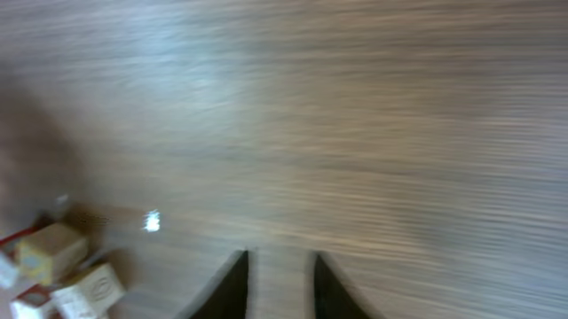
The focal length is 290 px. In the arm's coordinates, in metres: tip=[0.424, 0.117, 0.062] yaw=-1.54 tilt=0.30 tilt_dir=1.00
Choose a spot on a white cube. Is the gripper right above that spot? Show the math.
White cube: at (93, 291)
Spot straight below the gripper: (314, 188)
Offset right in the picture ≈ -0.158 m
Offset up in the picture ≈ -0.091 m
Picture right, in the arm's axes = (cos(yaw), sin(yaw)) = (cos(-1.54), sin(-1.54)) = (0.031, -1.000)
Picture up, in the arm's axes = (-sin(yaw), cos(yaw)) = (1.000, 0.031)
Move = offset right × picture right + offset up × picture up = -0.158 × (0.031, -1.000) + (-0.091) × (1.000, 0.031) = (-0.096, 0.155) m
Target = tip + move = (0.424, 0.117) + (-0.096, 0.155) = (0.328, 0.272) m
Distance to move = √((-0.096)² + 0.155²) = 0.182 m
Lined up (within 0.02 m)? 0.182 ≥ 0.02, so no
